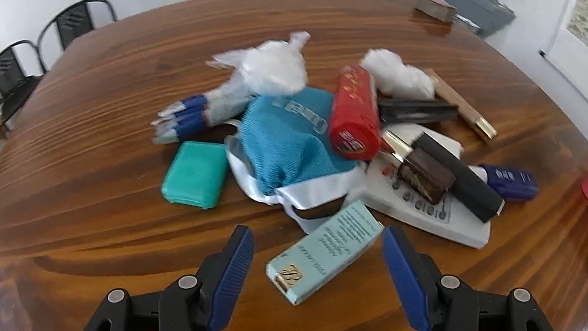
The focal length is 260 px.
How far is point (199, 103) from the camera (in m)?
0.190
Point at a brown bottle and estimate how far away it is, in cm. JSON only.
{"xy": [418, 169], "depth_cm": 15.9}
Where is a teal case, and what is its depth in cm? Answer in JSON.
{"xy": [196, 175], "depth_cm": 16.7}
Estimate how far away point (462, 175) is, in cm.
15.9
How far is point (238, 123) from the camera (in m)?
0.213
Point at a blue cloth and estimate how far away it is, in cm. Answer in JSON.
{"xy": [283, 133], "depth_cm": 14.6}
